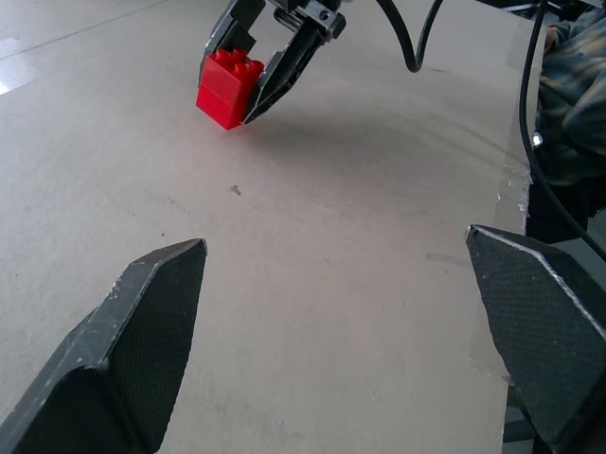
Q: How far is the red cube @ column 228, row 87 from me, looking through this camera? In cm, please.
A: Roughly 24.3cm.
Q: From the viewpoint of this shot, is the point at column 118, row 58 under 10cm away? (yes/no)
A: No.
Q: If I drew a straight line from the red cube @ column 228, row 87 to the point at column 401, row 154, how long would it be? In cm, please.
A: ~13.6cm
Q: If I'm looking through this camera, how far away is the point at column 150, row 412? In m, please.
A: The camera is 0.068m from the point at column 150, row 412.
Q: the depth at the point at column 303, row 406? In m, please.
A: Around 0.157m.
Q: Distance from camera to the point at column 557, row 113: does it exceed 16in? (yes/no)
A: Yes.
